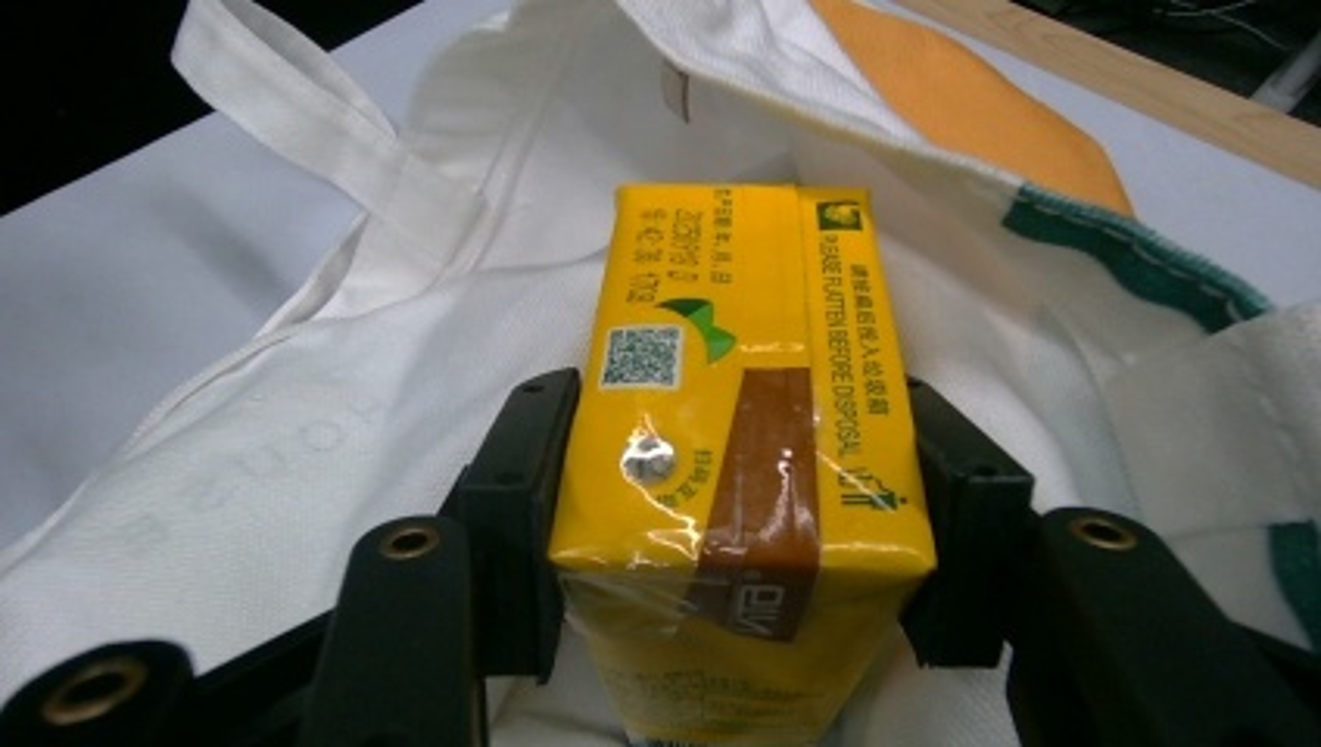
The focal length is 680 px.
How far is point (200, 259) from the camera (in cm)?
24.4
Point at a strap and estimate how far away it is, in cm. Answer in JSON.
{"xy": [250, 63], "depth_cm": 18.2}
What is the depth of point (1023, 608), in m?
0.070
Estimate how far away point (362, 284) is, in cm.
20.3
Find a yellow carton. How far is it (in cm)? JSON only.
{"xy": [746, 552], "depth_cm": 7.2}
